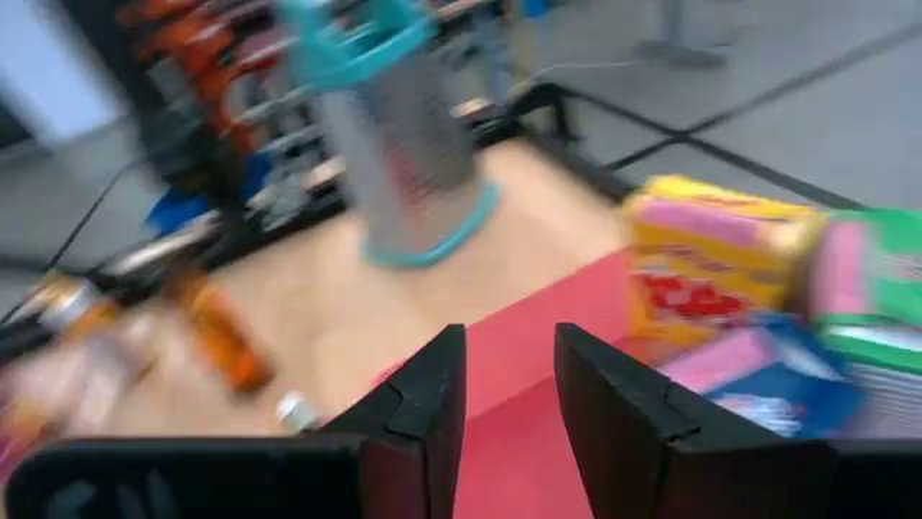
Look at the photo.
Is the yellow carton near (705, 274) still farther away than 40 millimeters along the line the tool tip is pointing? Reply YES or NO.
YES
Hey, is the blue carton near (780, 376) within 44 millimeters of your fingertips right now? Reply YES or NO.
NO
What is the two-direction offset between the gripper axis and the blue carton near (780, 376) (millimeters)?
Right by 90 millimeters, then down by 30 millimeters
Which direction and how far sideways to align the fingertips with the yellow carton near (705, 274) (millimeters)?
Right by 104 millimeters
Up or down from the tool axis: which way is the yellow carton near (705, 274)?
Down
